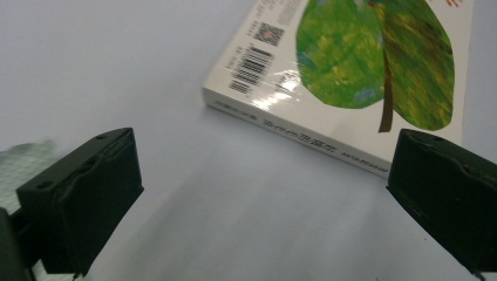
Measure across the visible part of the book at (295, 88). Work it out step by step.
Physical size: about 14.3 cm
Endpoints: (203, 88), (464, 88)
Apparent size = 464 - 203 = 261 px
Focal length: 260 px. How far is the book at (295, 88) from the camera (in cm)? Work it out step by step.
Distance = focal length * physical size / apparent size = 260 * 14.3 / 261 = 14.2 cm
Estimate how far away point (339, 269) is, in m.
0.116
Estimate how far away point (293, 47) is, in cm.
14.4
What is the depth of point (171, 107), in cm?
14.5
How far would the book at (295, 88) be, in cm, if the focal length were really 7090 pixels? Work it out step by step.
Distance = focal length * physical size / apparent size = 7090 * 14.3 / 261 = 388.5 cm
